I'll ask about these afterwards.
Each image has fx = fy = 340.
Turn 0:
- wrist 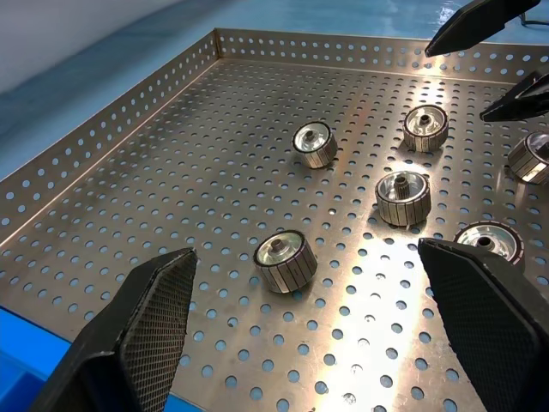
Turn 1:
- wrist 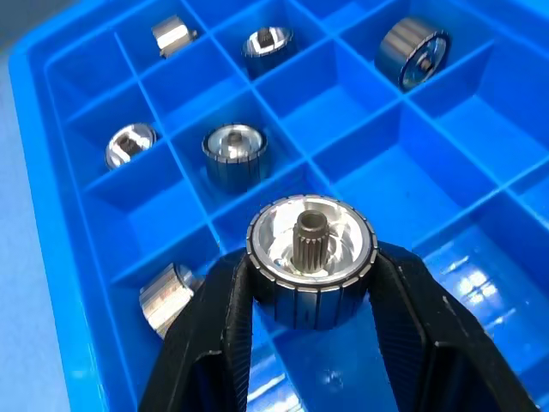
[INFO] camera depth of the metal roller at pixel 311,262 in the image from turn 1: 3.6 inches
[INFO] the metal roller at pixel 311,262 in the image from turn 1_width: 1.3 inches
